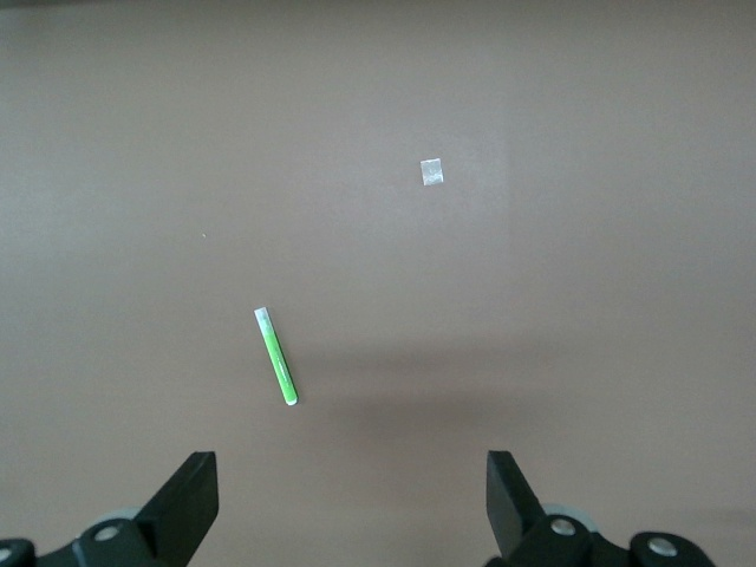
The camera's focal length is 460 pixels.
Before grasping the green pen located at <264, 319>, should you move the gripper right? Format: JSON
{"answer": false}
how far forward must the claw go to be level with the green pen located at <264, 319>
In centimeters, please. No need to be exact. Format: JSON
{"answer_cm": 42}
